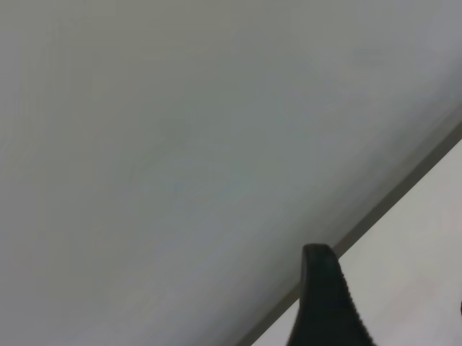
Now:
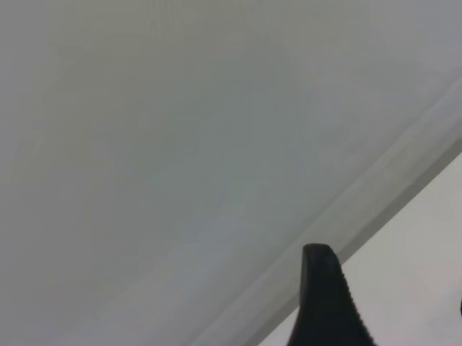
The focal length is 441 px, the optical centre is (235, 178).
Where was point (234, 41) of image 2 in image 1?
[229, 18]
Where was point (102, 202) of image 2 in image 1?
[97, 190]
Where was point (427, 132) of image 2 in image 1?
[433, 111]
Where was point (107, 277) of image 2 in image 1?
[105, 268]
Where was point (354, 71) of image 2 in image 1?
[356, 48]
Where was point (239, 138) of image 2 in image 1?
[237, 121]
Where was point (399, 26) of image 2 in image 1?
out of view
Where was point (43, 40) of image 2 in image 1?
[27, 21]
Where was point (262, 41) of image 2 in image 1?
[259, 17]
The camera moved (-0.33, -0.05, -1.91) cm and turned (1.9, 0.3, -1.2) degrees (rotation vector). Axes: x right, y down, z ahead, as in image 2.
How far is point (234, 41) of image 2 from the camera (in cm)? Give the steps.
Same point in image 1: (229, 18)
Lens distortion: small
With the camera's turn undone = (229, 18) rotated by (-1.9, -0.3, 1.2) degrees = (230, 34)
Shift in y = 34 - 41 = -7 px, too small to triangulate
Depth by eye: about 46.7 cm
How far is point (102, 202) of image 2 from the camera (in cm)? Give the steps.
Same point in image 1: (97, 190)
Lens distortion: small
With the camera's turn undone = (97, 190) rotated by (-1.9, -0.3, 1.2) degrees = (94, 202)
Shift in x = 94 - 102 = -8 px, too small to triangulate
Depth by eye: about 47.8 cm
